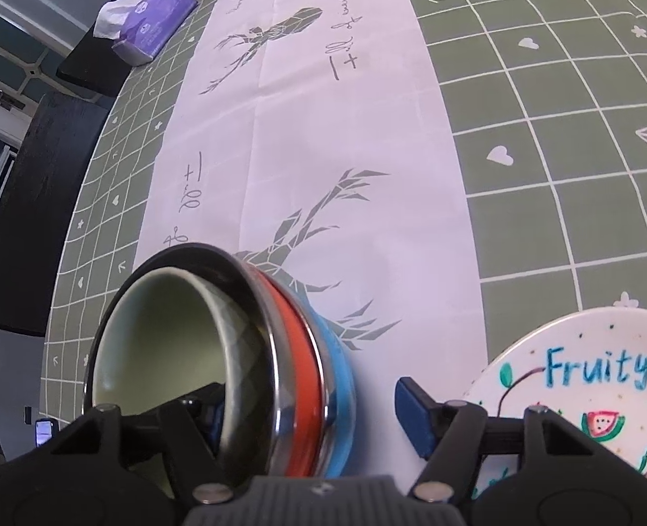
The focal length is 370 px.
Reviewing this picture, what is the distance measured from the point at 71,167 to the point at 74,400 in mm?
389

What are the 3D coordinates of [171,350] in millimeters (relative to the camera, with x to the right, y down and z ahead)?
(-65, 36, 148)

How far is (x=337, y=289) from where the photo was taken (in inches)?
8.21

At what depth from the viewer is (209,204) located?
29.6 cm

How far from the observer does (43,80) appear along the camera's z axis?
1.205 meters

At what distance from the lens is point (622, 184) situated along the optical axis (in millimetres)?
148

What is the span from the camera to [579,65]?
0.179 m

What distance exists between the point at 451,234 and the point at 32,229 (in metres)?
0.566

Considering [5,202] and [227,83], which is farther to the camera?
[5,202]

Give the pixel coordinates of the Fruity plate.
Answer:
(597, 384)

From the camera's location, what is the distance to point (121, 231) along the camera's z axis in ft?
1.195

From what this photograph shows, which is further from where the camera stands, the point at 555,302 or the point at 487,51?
the point at 487,51

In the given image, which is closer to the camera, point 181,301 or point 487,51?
point 181,301

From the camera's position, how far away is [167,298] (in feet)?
0.459

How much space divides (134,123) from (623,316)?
21.87 inches

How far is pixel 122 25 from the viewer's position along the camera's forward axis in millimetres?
497

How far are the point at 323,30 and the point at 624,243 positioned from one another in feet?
1.022

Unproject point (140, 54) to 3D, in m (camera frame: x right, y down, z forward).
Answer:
(-0.313, -0.369, 0.526)
